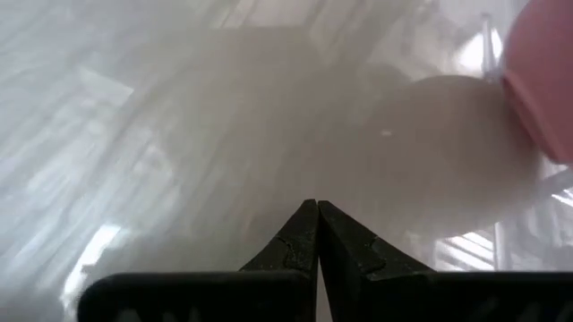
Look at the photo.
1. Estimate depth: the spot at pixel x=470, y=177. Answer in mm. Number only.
176
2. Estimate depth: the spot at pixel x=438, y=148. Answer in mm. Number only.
173
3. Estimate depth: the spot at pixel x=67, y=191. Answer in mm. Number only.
85
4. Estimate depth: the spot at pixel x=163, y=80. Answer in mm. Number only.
107
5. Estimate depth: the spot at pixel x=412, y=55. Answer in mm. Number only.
188
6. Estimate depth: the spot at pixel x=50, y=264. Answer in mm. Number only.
78
